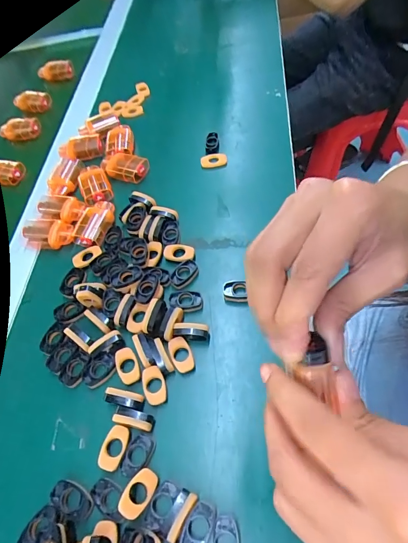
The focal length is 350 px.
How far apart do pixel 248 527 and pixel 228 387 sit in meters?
0.098

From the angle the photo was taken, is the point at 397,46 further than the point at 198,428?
Yes

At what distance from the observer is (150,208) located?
15.96 inches

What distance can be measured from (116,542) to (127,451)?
0.058 meters

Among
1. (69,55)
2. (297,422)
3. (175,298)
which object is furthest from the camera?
(69,55)

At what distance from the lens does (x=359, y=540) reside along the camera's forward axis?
122 millimetres

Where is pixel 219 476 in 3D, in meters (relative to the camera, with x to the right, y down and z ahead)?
(0.012, 0.158, 0.271)

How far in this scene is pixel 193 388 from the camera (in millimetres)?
310

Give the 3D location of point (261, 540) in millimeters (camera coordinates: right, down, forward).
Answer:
(40, 187, 243)

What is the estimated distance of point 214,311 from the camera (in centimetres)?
34.1

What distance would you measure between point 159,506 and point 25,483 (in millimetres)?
119

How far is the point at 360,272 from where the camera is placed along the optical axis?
174 mm

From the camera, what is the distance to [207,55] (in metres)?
0.608

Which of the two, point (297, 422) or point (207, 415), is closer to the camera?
point (297, 422)

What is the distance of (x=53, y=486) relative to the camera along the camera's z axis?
0.272 metres

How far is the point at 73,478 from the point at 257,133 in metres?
0.445

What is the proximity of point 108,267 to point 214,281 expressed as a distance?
11.4 centimetres

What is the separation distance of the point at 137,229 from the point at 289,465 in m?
0.291

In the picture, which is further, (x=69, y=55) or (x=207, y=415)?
(x=69, y=55)

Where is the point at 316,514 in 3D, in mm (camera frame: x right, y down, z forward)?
(44, 95, 137)

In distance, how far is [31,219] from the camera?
16.43 inches

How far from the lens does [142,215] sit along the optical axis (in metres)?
0.397

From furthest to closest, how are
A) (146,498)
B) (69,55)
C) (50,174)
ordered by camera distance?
(69,55) > (50,174) > (146,498)
